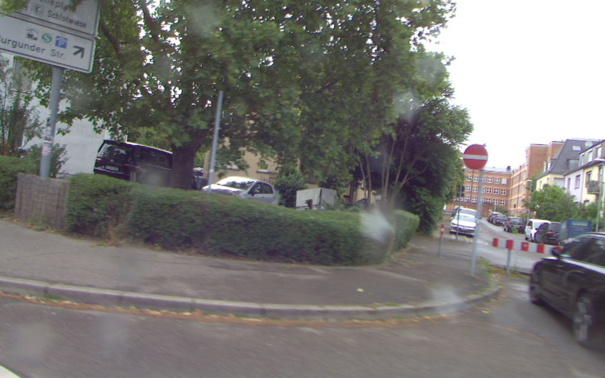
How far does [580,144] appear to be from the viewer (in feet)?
232

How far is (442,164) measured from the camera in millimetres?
24382

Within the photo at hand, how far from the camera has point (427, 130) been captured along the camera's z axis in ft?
77.2

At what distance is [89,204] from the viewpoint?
309 inches

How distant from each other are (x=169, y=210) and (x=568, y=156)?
74342 millimetres

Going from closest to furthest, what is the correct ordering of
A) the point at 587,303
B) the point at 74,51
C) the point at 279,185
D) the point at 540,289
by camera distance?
1. the point at 587,303
2. the point at 540,289
3. the point at 74,51
4. the point at 279,185

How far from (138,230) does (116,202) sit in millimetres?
640

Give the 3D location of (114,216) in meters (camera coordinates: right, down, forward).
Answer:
(-3.33, 0.47, 8.30)

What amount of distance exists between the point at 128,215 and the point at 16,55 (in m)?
3.73

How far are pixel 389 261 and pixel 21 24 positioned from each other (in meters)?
9.32

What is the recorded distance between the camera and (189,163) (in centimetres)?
1456

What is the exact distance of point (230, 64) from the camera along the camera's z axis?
8255mm

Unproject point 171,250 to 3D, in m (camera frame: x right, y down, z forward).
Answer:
(-2.26, 1.02, 8.05)

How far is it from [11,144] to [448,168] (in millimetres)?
20091

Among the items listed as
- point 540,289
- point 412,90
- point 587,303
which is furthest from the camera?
point 412,90

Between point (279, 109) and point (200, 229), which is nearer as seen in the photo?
point (200, 229)

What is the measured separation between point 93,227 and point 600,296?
25.1ft

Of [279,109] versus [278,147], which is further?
[278,147]

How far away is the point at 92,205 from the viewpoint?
25.9ft

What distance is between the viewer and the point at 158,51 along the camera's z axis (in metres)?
8.72

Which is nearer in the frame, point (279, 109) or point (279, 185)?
point (279, 109)

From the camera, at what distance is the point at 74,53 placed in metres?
9.23

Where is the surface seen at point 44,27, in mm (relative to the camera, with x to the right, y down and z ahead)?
(-4956, -2984, 8907)
